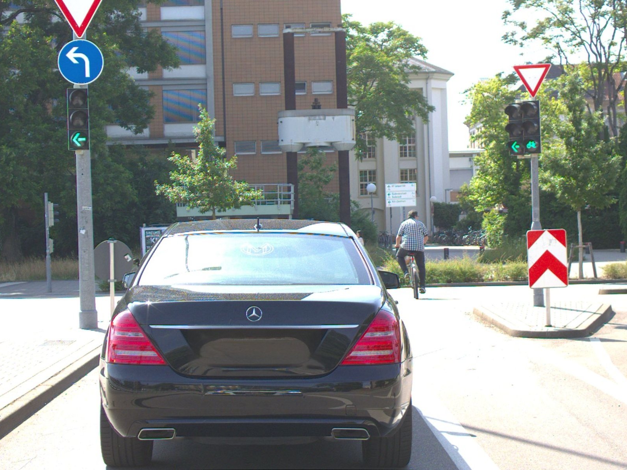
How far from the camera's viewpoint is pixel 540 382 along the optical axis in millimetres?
12684

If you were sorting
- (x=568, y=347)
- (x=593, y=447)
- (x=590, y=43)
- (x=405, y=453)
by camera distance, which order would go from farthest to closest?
(x=590, y=43), (x=568, y=347), (x=593, y=447), (x=405, y=453)

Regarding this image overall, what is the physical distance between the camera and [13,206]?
60.6 metres

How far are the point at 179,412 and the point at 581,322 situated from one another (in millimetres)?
12099

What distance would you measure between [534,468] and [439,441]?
112 cm

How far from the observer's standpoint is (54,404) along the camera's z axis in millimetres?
10957

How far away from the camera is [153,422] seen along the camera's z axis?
279 inches

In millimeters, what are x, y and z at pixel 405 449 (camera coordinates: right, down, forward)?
(528, 1222, 7733)

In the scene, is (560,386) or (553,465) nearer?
(553,465)

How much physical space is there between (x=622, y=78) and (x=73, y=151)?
104 feet

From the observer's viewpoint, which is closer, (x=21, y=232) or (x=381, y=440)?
(x=381, y=440)

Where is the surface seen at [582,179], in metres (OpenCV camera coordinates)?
(8.61, -1.77, 43.03)

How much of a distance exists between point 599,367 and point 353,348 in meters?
7.47

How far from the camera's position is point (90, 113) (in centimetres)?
5729

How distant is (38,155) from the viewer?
55.2m

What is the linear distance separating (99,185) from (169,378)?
50688mm

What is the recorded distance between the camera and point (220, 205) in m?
45.3

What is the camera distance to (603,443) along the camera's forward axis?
367 inches

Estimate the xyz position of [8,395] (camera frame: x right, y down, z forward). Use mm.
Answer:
(-2464, 1290, 10802)

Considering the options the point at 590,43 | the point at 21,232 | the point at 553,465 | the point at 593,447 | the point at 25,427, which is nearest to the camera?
the point at 553,465

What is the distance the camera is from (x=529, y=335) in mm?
17257

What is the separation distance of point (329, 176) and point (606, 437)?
61816 millimetres

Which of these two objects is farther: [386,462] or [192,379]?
[386,462]
